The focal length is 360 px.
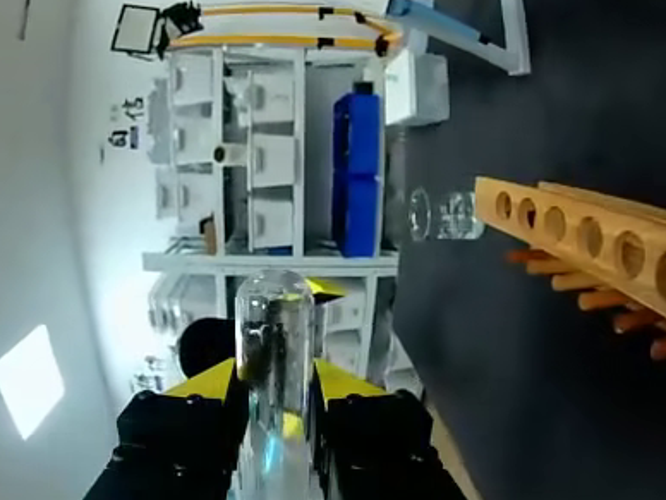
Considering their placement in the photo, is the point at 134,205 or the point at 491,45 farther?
the point at 134,205

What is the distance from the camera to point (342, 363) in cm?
217.0

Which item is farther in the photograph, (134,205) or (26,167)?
(134,205)

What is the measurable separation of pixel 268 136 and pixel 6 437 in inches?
92.42

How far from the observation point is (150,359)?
2.611m

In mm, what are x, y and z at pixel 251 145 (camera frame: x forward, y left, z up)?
(1660, 385, 504)

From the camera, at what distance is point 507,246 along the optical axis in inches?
14.58

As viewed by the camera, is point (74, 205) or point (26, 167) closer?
point (26, 167)

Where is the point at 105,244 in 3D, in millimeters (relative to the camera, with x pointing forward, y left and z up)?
(2304, 1670, 22)

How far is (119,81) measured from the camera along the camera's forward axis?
1987 millimetres

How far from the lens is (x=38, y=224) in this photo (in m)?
1.779

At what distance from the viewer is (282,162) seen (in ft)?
5.683

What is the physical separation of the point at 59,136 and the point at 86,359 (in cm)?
180.2

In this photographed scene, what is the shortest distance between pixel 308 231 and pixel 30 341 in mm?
2012

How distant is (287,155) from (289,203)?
0.276 m

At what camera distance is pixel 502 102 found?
13.88 inches

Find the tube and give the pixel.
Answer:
[277, 396]

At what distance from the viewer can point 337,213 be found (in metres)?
2.257
